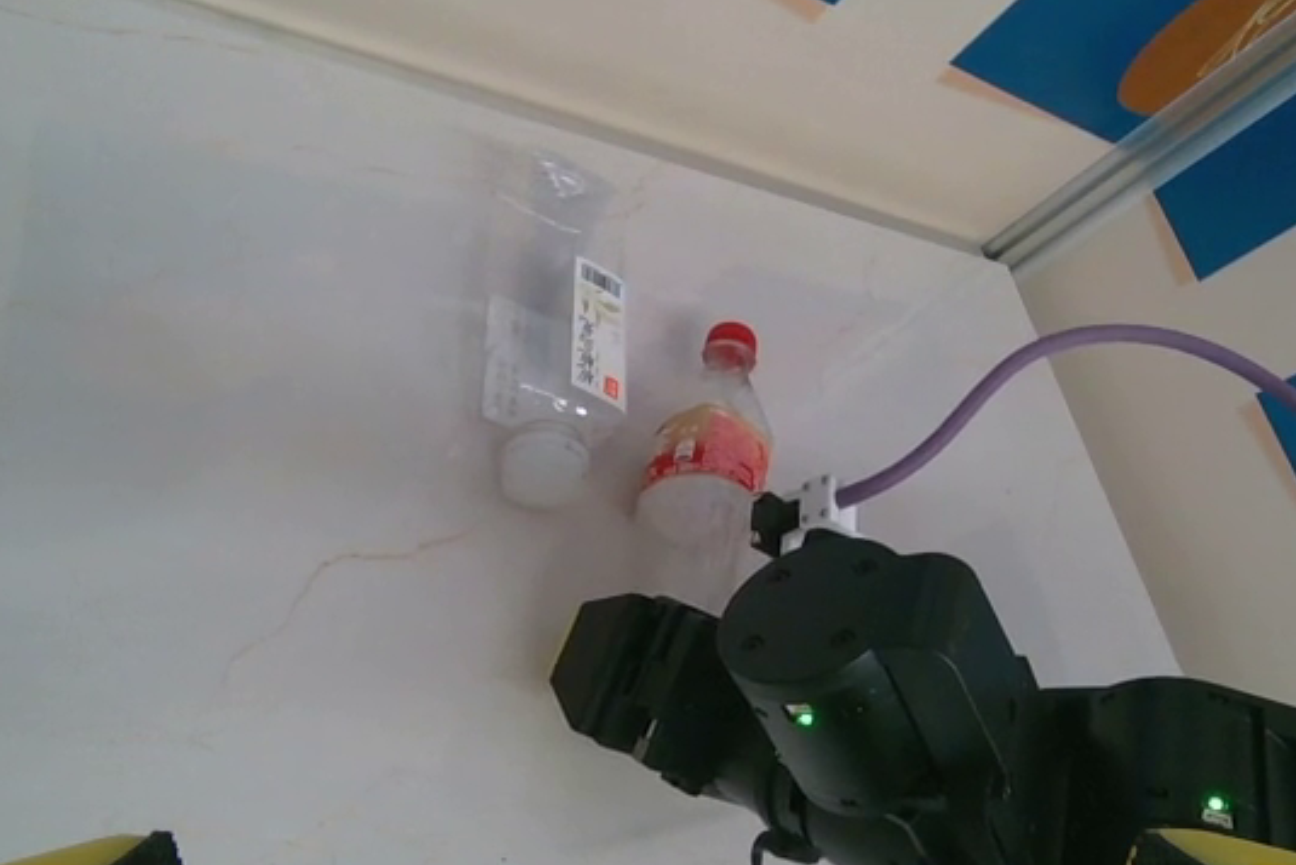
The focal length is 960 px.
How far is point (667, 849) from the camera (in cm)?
43.4
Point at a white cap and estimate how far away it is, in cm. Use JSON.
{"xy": [543, 466], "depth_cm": 43.8}
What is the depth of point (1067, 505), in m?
0.783
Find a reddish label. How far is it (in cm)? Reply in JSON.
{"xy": [706, 442], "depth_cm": 47.4}
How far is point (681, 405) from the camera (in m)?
0.561
